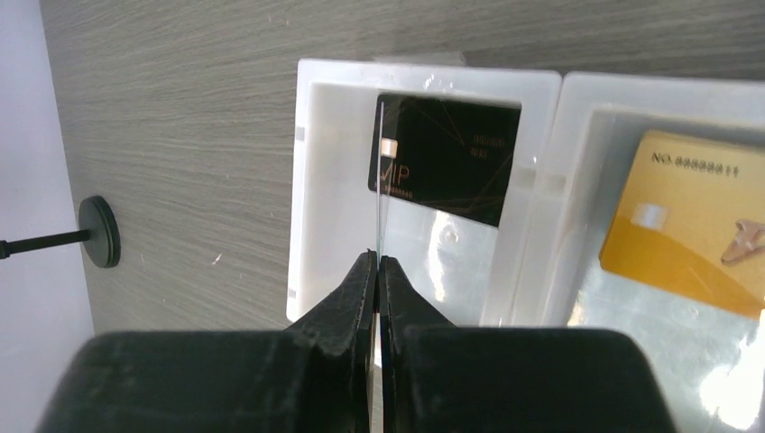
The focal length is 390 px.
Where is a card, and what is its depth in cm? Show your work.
Pixel: (684, 244)
Endpoints: (678, 293), (726, 144)
Apparent size = √((726 − 678)² + (293 − 144)²) = 157 px
True size ≈ 5.5 cm
Depth = focal length × true size / apparent size = 390 × 5.5 / 157 = 13.7 cm
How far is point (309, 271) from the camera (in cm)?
21.7
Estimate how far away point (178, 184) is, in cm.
42.9
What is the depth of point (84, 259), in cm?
66.5
